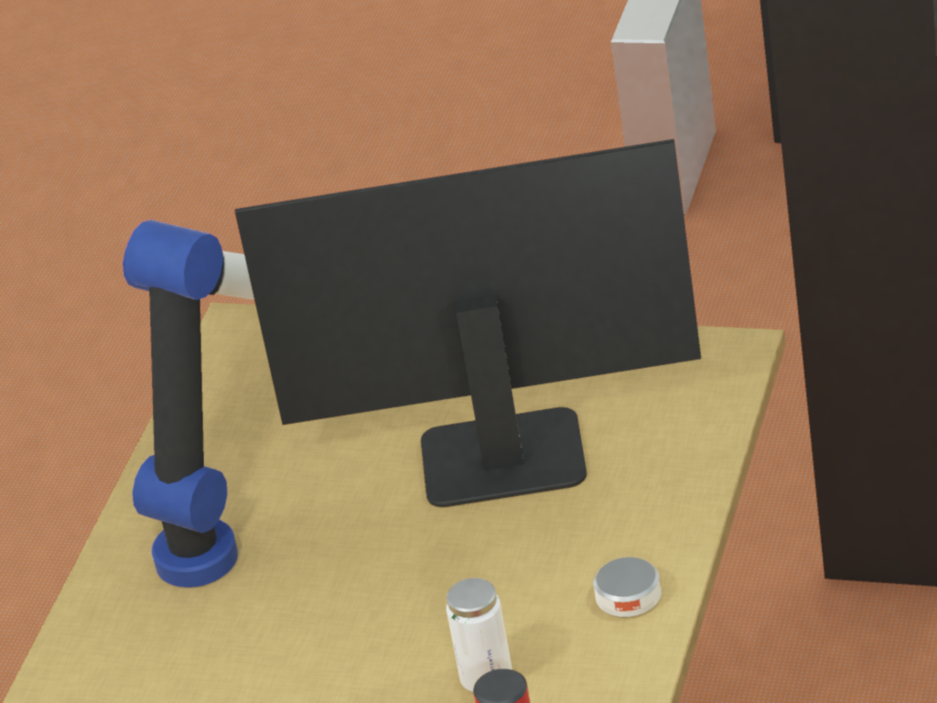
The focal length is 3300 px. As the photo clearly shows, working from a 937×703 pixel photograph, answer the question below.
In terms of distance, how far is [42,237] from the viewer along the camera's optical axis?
6804 millimetres

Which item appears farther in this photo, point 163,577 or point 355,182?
point 355,182

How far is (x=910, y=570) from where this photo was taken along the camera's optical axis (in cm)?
557.0

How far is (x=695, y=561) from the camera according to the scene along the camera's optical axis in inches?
169.01

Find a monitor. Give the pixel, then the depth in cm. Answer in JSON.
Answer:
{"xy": [476, 303], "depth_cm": 433.5}

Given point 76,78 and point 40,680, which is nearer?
point 40,680

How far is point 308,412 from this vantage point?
4438 mm

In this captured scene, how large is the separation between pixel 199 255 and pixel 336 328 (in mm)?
248

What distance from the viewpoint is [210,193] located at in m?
6.846

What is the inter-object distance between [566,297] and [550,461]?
0.839 ft

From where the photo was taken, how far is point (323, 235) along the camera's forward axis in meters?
4.268

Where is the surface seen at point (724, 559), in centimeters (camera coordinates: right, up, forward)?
(44.3, -36.1, 571.3)

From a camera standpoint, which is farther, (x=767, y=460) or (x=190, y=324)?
(x=767, y=460)

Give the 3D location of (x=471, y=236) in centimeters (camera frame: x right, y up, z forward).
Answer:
(0.4, 14.9, 428.6)

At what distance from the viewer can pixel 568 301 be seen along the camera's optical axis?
4360 mm

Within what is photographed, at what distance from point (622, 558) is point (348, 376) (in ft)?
1.486

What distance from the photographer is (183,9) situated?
7457mm

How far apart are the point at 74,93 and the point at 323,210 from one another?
10.138 ft
